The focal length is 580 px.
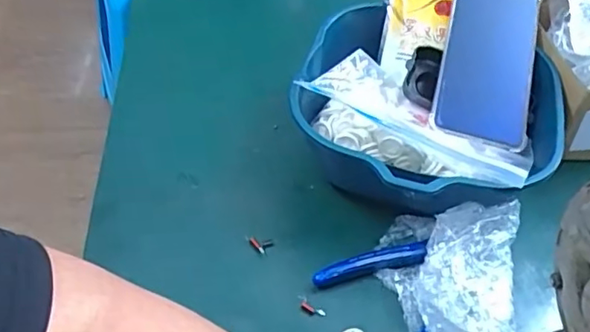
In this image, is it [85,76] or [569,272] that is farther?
[85,76]

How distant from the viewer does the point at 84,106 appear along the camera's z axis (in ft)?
5.232

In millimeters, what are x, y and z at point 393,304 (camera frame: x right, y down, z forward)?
(68, 94, 402)

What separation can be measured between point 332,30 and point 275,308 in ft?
0.819

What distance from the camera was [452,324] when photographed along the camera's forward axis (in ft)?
1.073

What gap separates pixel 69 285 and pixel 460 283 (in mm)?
233

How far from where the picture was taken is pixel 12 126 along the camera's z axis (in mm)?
1561

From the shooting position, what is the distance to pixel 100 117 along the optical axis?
62.04 inches

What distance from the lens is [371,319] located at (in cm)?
39.1

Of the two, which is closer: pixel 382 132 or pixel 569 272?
pixel 569 272

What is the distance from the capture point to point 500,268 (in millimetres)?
401

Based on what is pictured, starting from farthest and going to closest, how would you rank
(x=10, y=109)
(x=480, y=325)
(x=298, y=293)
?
(x=10, y=109) → (x=298, y=293) → (x=480, y=325)

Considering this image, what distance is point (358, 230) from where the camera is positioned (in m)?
0.441

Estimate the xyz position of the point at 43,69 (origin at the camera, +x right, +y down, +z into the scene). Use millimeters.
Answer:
(-704, -273, 1679)

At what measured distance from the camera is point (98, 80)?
1.643 meters

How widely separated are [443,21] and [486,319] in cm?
26.8

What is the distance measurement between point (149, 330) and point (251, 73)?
0.497 m

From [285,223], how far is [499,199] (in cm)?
16.2

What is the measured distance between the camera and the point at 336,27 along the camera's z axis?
1.704 ft

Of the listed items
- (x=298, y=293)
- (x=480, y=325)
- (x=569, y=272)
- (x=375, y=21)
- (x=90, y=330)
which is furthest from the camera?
(x=375, y=21)

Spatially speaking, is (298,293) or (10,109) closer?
(298,293)

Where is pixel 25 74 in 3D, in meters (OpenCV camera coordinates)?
(-0.751, -0.259, 1.676)

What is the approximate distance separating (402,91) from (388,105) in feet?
0.061
